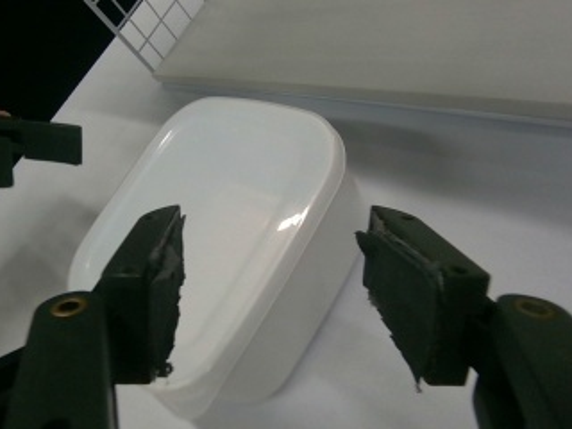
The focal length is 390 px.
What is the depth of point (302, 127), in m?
0.16
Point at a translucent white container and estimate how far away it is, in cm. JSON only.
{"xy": [242, 161], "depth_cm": 16.7}
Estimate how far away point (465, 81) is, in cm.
18.6
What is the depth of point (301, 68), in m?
0.25
